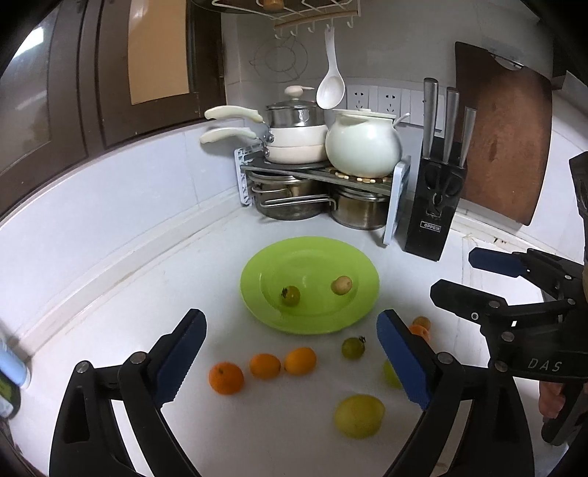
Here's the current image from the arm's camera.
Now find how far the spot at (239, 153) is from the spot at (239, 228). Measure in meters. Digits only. 0.190
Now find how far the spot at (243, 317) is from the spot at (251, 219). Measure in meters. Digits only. 0.297
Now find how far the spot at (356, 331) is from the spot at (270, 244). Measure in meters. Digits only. 0.252
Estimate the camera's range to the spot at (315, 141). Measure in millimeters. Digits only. 448
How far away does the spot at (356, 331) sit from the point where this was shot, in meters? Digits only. 0.283
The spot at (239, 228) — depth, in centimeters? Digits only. 52.2
